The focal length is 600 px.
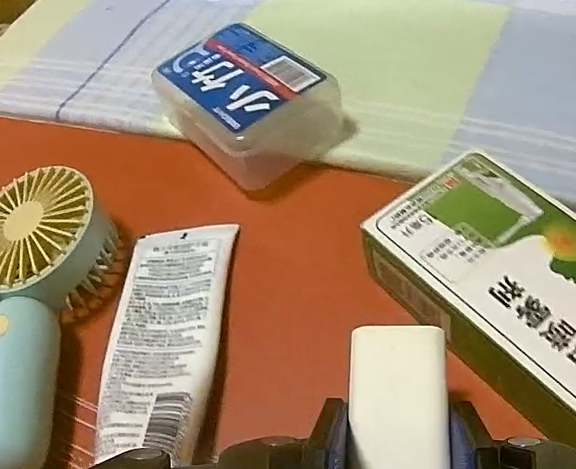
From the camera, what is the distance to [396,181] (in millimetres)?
248

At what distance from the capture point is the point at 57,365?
225 millimetres

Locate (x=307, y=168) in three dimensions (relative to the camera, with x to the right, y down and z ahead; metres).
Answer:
(0.008, -0.029, 0.263)

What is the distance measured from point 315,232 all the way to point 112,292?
0.284 feet

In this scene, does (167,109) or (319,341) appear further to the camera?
(167,109)

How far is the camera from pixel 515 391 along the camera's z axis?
0.552ft

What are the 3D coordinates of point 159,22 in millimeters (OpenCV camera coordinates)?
(-85, -134, 366)

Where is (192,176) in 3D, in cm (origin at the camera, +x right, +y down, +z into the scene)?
(-4.4, -2.7, 27.6)

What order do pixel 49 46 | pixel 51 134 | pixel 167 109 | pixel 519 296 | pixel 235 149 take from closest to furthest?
pixel 519 296 < pixel 235 149 < pixel 167 109 < pixel 51 134 < pixel 49 46

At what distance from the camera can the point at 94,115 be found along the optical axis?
31.9 cm

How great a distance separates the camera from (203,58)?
273mm

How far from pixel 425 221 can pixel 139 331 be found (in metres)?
0.108

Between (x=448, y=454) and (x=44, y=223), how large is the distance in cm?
17.9

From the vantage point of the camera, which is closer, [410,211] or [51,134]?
[410,211]

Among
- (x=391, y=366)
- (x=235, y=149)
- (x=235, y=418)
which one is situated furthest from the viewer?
(x=235, y=149)

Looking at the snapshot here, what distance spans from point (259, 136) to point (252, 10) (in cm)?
14.9

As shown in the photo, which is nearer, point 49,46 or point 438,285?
point 438,285

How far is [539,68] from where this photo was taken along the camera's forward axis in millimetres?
270

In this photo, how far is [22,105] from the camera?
34.8 cm

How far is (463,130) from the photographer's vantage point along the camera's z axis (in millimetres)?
254

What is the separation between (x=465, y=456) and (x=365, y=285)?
0.392 ft

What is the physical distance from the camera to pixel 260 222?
25.0 cm

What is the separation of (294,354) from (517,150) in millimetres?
126
